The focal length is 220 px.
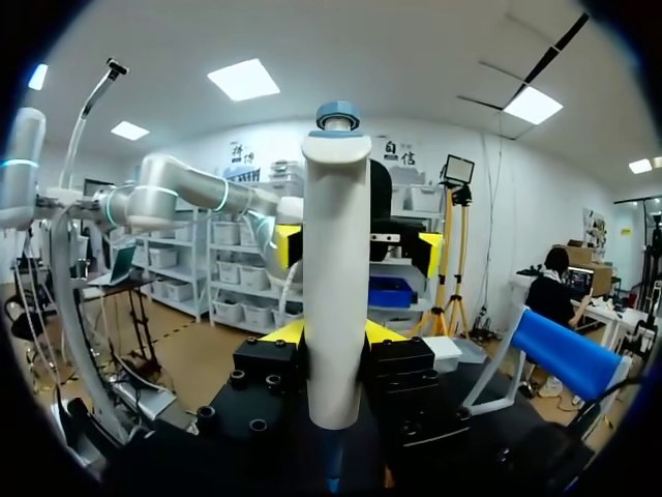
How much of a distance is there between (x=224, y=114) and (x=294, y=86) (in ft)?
3.72

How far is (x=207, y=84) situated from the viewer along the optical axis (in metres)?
1.56

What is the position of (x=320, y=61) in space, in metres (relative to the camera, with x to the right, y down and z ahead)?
(-0.134, -1.590, 1.441)

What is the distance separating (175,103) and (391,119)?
2.73 meters

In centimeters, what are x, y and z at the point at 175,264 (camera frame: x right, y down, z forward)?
(-235.7, 33.4, 257.8)

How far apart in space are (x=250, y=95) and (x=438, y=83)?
6.392 ft

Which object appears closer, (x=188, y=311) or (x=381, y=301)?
(x=381, y=301)

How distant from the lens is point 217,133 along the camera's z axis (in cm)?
264.4

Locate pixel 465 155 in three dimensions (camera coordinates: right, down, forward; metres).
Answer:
(1.602, -1.054, 2.183)

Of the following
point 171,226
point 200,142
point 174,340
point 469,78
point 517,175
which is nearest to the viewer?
point 171,226

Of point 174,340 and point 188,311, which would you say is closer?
point 174,340

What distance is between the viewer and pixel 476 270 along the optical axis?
7.149 ft

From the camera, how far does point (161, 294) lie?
231.1cm

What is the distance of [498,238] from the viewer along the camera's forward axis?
2141 mm

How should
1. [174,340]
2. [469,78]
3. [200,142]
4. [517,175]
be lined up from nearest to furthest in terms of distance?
1. [469,78]
2. [174,340]
3. [517,175]
4. [200,142]

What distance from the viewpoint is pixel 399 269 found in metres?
2.35

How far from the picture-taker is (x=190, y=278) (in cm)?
218.5

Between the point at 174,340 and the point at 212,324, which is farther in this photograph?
the point at 212,324

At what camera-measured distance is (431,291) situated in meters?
2.19

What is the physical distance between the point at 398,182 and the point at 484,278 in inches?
61.14

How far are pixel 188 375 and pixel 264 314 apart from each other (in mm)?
1000

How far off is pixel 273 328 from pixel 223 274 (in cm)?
79.2

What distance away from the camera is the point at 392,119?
2.30 metres
